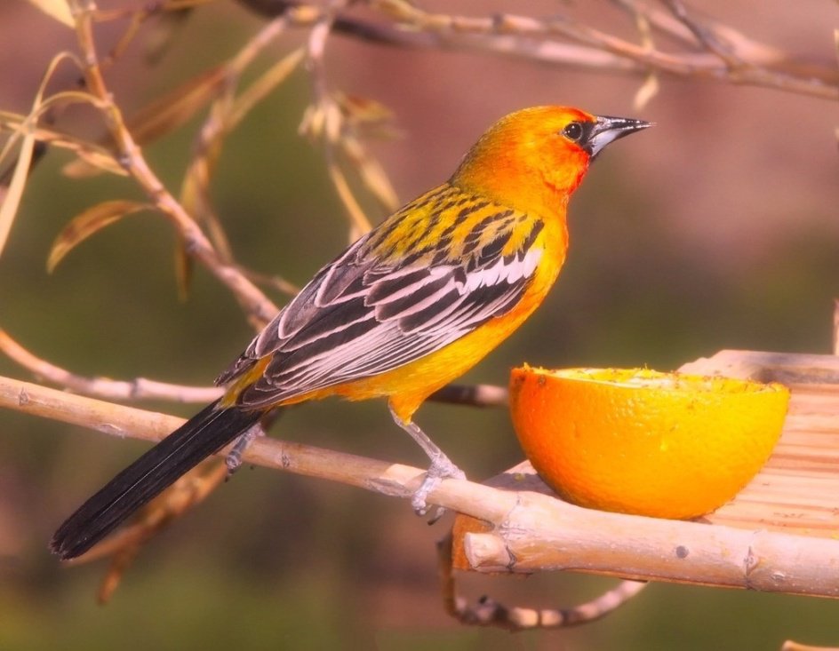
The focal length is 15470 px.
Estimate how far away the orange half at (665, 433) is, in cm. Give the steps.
Endpoints: (509, 403), (781, 435)
Physical size ≈ 7.3 cm
Apparent size = √((781 - 509)² + (435 - 403)²) = 274 px
Distance = focal length · physical size / apparent size = 15470 · 7.3 / 274 = 412.2 cm
